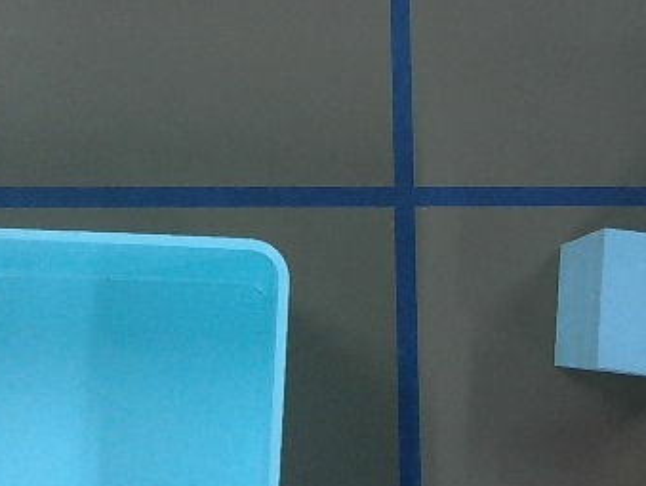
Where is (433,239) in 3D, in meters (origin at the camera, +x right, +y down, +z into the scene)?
(0.055, -0.002, 0.440)

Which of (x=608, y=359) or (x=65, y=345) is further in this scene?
(x=65, y=345)

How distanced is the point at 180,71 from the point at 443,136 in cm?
13.7

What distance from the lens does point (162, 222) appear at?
437 mm

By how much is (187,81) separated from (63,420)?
0.17 m

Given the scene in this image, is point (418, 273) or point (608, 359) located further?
point (418, 273)

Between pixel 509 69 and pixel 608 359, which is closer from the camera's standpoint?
pixel 608 359

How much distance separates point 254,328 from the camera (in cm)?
43.1

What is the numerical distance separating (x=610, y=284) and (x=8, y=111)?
29.8 centimetres

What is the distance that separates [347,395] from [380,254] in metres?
0.07

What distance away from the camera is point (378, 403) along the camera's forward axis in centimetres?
43.2

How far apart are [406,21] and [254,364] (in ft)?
0.62

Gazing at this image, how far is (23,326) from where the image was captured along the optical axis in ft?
1.41

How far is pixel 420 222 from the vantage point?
440 millimetres

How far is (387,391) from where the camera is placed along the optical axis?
433 mm

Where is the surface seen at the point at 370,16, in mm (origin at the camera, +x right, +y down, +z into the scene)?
(25, -117, 448)

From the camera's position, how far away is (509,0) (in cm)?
45.1

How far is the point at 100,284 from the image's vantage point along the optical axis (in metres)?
0.43

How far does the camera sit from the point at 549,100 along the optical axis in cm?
44.7

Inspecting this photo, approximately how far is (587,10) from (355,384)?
8.90 inches

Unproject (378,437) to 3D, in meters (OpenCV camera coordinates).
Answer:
(0.026, 0.092, 0.431)
